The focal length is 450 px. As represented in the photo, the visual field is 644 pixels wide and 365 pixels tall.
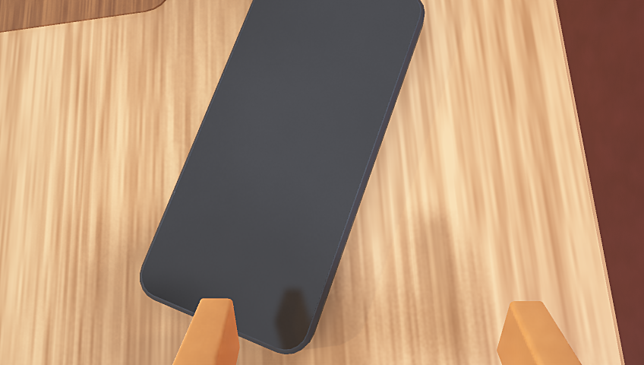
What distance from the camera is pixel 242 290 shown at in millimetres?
172

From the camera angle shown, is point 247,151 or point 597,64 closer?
point 247,151

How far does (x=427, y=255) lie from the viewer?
6.82 inches

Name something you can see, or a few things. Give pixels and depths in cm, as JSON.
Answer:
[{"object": "phone", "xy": [282, 163], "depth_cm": 18.0}]

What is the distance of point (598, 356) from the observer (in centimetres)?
15.8

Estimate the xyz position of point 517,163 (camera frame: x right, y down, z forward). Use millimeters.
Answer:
(76, -8, 175)

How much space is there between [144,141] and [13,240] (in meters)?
0.073

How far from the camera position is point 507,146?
177 mm

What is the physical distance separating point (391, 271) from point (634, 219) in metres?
0.434

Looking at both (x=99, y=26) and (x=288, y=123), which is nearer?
(x=288, y=123)

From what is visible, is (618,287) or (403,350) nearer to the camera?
(403,350)

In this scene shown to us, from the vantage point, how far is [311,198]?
17.6 centimetres

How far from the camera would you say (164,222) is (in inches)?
7.19

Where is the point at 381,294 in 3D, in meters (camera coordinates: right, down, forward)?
(0.023, 0.043, 0.173)

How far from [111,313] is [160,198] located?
5.1 cm

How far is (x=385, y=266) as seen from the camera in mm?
175

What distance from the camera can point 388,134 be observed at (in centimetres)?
18.5

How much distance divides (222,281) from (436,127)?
0.105m
